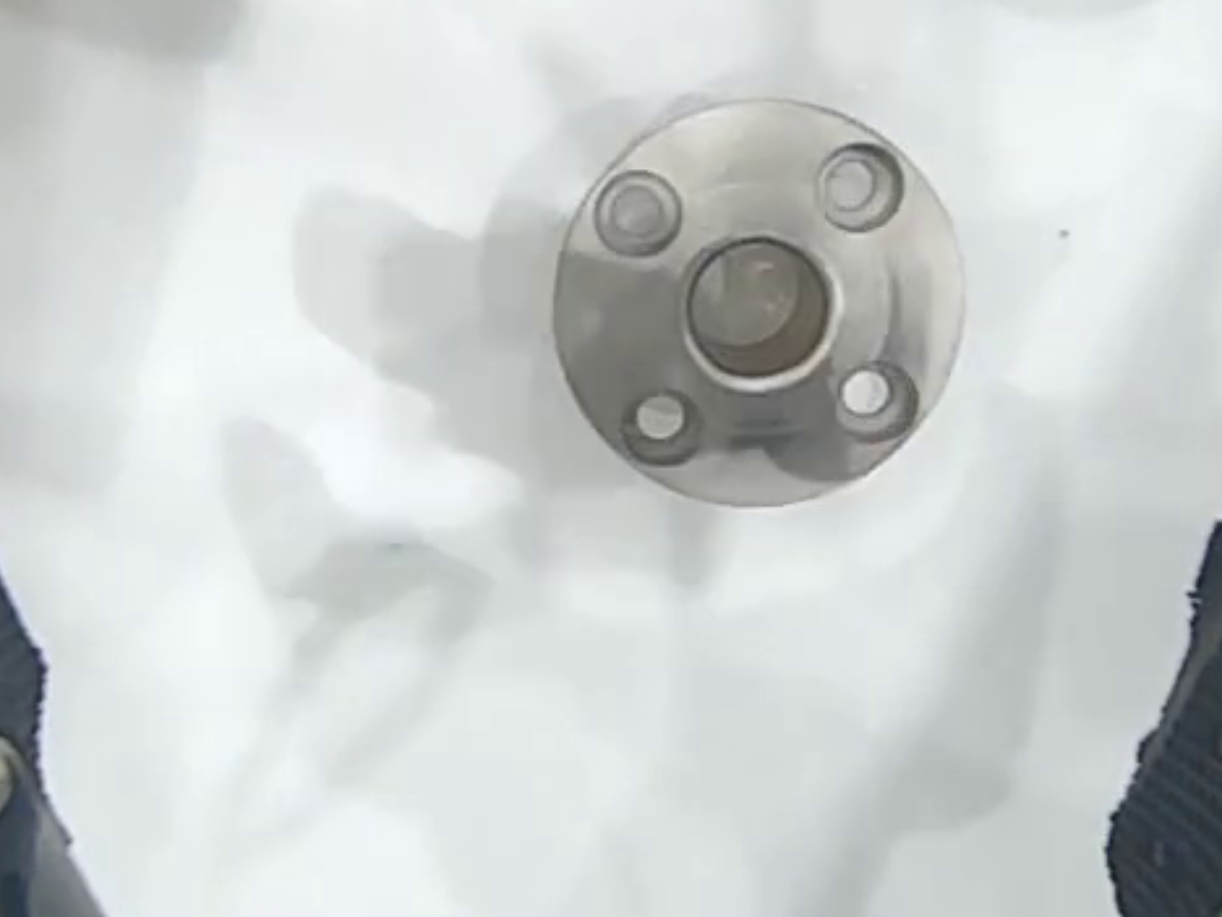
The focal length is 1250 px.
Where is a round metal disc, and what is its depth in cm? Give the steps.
Pixel: (753, 304)
Edges: (554, 303), (962, 303)
Apparent size = 962 − 554 = 408 px
Physical size ≈ 5.5 cm
Distance = focal length × physical size / apparent size = 1250 × 5.5 / 408 = 16.9 cm
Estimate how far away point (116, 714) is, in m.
0.208
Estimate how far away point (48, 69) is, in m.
0.185
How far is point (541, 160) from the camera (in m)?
0.186
